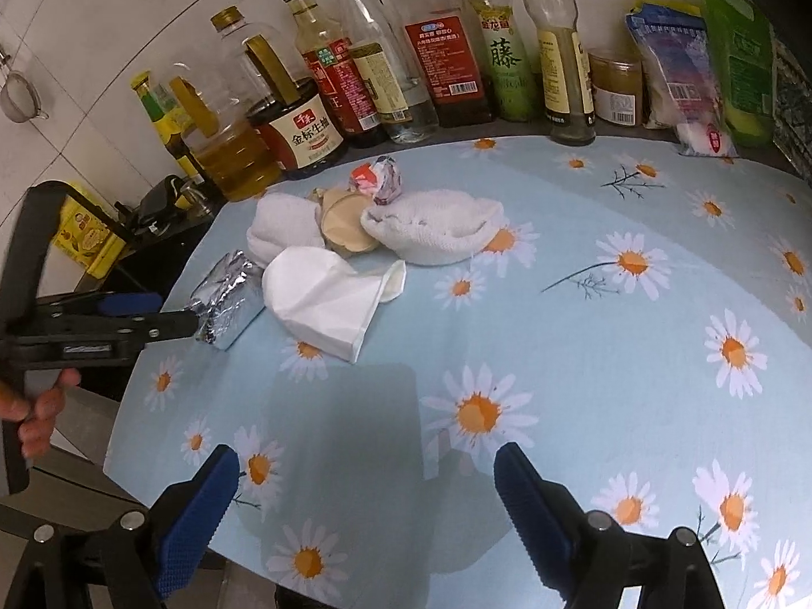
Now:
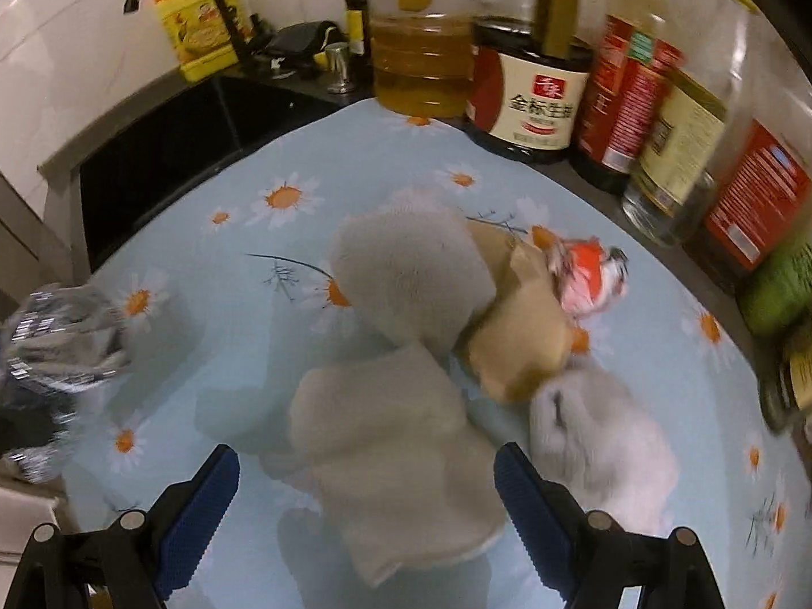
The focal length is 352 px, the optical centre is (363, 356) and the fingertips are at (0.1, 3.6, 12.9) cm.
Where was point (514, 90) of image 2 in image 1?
[290, 135]
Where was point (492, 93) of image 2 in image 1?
[283, 146]
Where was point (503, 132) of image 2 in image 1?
[303, 161]
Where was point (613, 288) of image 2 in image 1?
[389, 173]
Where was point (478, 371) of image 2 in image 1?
[342, 244]
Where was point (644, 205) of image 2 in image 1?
[402, 128]
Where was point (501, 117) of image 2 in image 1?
[296, 155]
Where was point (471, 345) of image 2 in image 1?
[327, 234]
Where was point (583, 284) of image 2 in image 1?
[365, 182]
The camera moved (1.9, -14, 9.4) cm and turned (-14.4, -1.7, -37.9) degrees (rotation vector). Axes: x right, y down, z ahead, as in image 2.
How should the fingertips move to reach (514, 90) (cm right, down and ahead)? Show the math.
Match in image 1: (290, 135)
Lens distortion: too large to triangulate
Estimated depth ~ 18.1 cm
Right of the camera ~ 10.8 cm
Down from the camera ~ -19.2 cm
Offset = (right, down, depth) - fingertips = (10.8, -19.2, 18.1) - (0.1, 3.6, 12.9) = (10.7, -22.8, 5.2) cm
Between the fingers? no
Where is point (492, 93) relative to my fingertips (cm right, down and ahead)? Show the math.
Match in image 1: (283, 146)
Lens distortion: too large to triangulate
Estimated depth ~ 19.6 cm
Right of the camera ~ 9.7 cm
Down from the camera ~ -19.8 cm
Offset = (right, down, depth) - fingertips = (9.7, -19.8, 19.6) - (0.1, 3.6, 12.9) = (9.6, -23.4, 6.7) cm
Between the fingers? no
